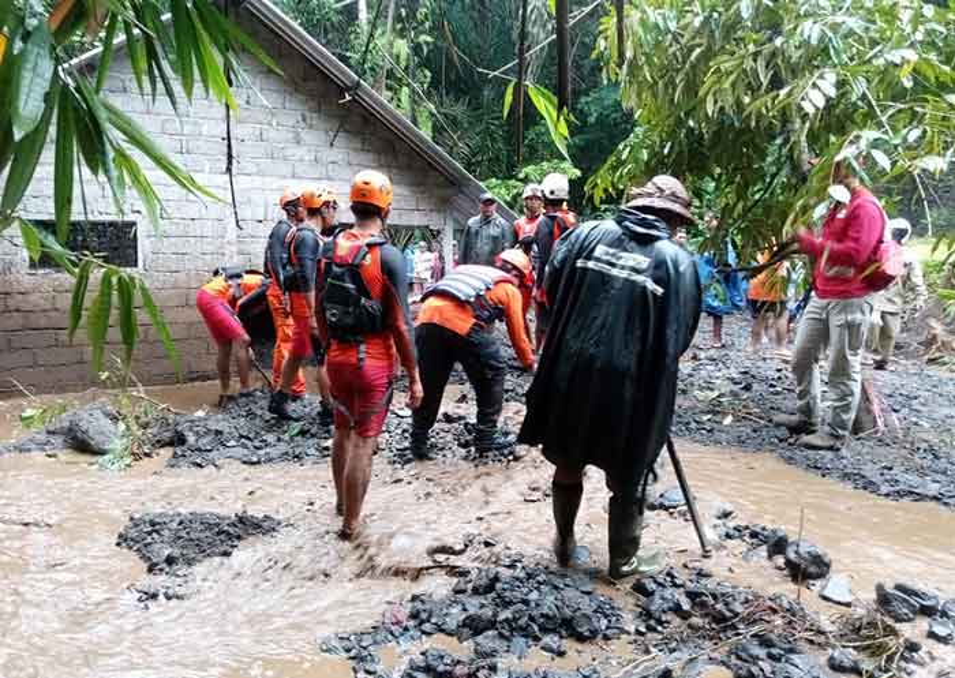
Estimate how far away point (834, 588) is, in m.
3.33
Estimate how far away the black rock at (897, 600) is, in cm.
315.8
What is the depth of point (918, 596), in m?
3.22
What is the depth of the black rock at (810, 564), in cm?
347.5
